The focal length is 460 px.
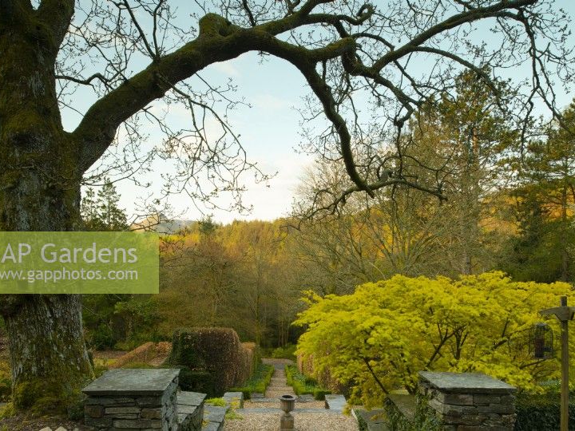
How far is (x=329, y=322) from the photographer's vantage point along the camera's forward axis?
17.3ft

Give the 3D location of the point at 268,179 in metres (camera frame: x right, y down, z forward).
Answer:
(-0.21, -0.39, 5.02)

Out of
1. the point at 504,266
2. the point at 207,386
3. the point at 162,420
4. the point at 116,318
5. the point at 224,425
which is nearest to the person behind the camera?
the point at 162,420

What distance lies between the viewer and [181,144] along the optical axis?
491 cm

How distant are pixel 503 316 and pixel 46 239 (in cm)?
499

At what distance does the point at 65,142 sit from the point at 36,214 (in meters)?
0.78

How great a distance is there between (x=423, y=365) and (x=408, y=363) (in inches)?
11.1

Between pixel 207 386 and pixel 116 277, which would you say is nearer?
pixel 116 277

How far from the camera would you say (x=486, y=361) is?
537cm

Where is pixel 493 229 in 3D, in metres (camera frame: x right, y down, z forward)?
(7.50, 0.51, 16.64)

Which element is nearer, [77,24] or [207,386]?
[77,24]

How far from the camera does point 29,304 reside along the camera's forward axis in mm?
4055

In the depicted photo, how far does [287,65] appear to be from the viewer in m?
5.89

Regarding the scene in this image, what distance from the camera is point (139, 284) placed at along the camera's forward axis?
7.59 meters

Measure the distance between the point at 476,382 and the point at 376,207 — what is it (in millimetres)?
9484

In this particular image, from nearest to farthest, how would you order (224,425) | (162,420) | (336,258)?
(162,420) → (224,425) → (336,258)

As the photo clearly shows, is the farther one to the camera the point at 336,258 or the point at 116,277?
the point at 336,258

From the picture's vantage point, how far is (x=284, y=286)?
24531 mm

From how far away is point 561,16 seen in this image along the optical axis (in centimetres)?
514

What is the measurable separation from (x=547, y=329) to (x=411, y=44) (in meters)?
3.62

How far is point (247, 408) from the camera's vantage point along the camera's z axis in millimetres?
10422

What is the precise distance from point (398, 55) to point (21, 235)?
4543mm

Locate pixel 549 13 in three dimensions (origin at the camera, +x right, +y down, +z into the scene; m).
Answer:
(3.01, -2.32, 5.23)
